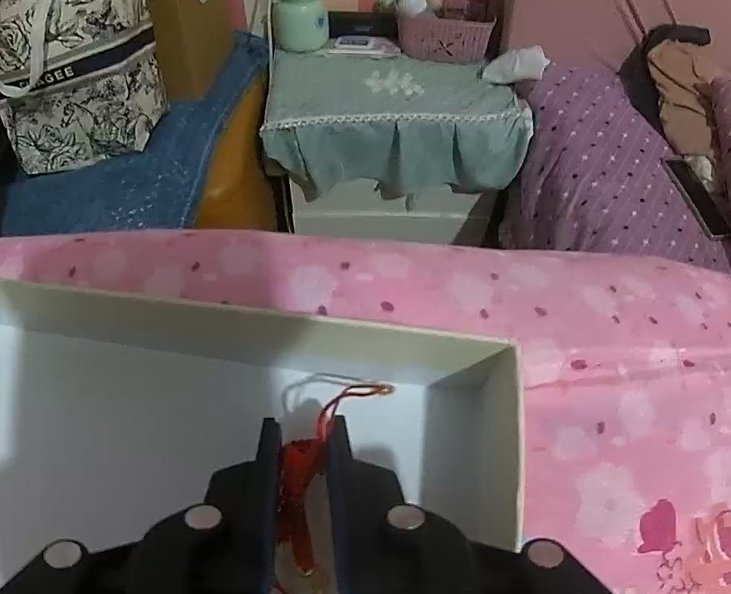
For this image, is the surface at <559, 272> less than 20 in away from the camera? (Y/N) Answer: Y
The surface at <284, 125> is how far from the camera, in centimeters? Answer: I'd say 69.8 cm.
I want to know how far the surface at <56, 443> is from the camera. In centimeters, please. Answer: Around 12.6 cm.
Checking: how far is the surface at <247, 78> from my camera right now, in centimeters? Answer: The depth is 80.3 cm.
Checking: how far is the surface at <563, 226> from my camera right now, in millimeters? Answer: I'd say 634 mm.
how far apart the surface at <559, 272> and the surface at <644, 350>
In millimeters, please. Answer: My estimate is 46 mm.
